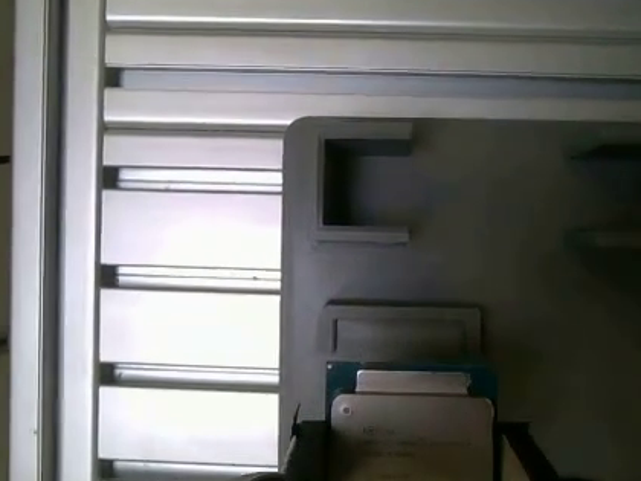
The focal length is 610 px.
How far does the cpu seen at [409, 463] lie from the point of view of this shot?
Answer:
Looks like 15.1 cm.
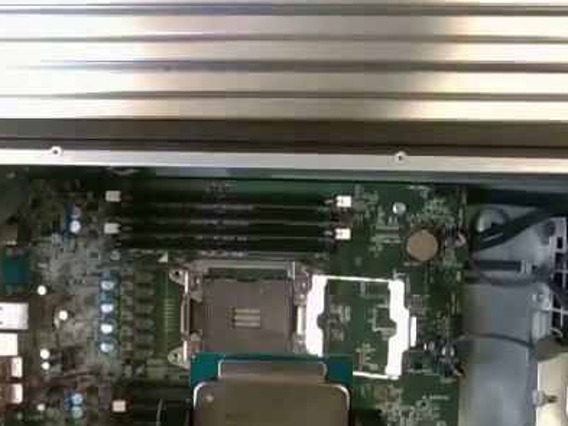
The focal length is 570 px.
How far does the green circuit board seen at [74, 337] lie from the point of view of this shot?
Answer:
Looks like 36.5 cm.
